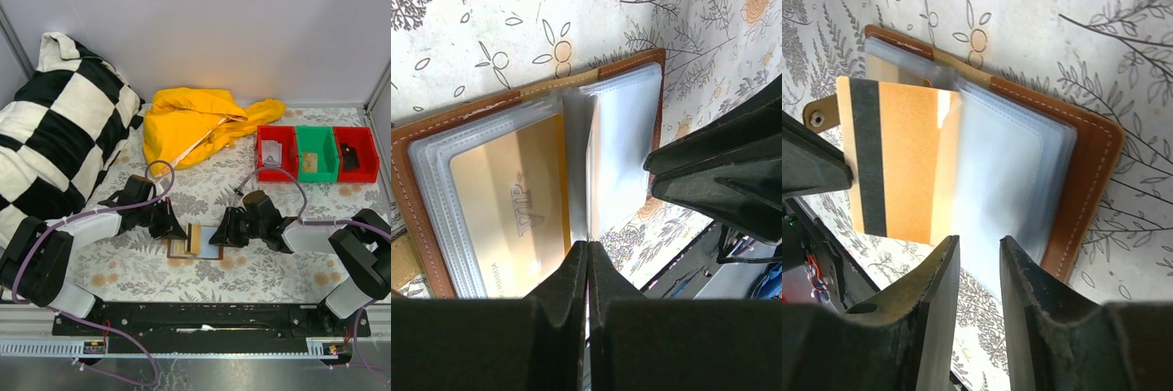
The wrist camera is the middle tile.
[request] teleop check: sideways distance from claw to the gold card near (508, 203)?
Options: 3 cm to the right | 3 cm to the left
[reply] 3 cm to the left
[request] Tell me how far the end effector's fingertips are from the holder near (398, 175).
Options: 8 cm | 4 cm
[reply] 8 cm
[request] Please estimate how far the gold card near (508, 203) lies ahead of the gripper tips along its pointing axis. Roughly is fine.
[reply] 1 cm
